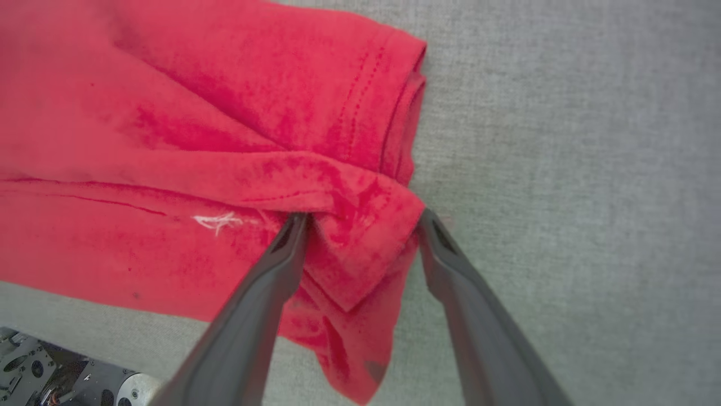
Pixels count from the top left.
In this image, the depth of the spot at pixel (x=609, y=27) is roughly 0.10 m.
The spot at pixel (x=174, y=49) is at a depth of 0.11 m.
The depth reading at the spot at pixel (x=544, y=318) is 0.10 m.
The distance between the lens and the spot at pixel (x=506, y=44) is 0.10 m.
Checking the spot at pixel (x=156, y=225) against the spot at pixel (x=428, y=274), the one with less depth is the spot at pixel (x=428, y=274).
